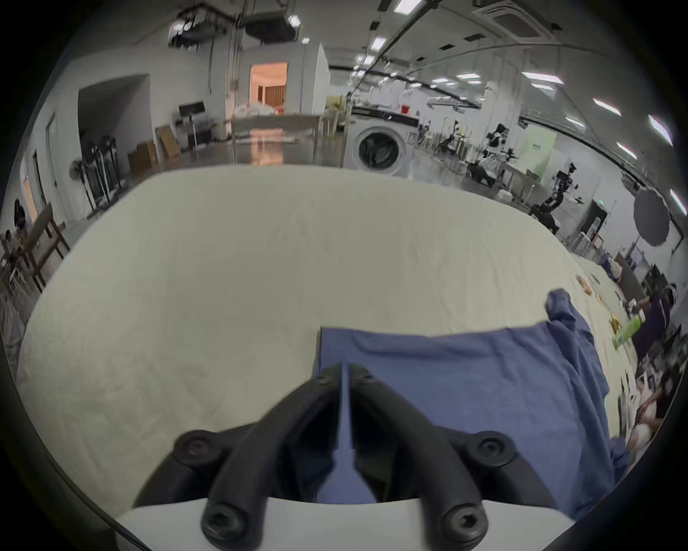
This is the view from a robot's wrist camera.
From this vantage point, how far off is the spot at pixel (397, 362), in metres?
About 0.169 m.
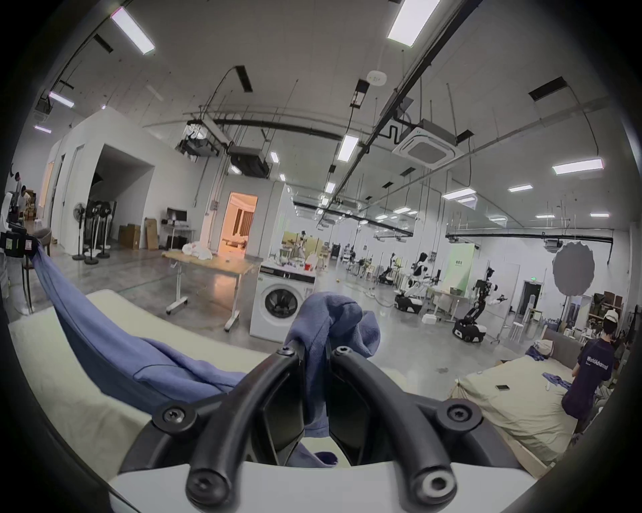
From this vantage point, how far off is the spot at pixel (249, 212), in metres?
About 6.817 m.
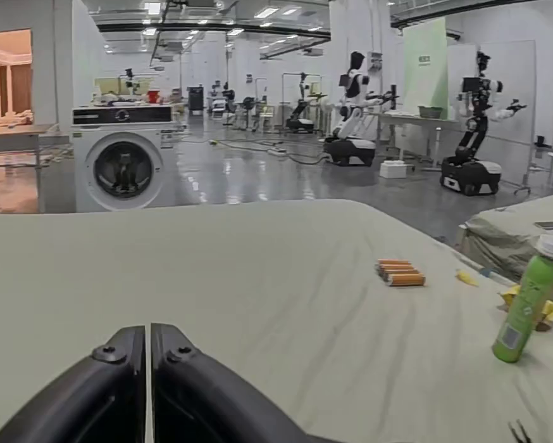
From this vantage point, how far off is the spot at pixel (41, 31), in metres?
About 4.889 m.
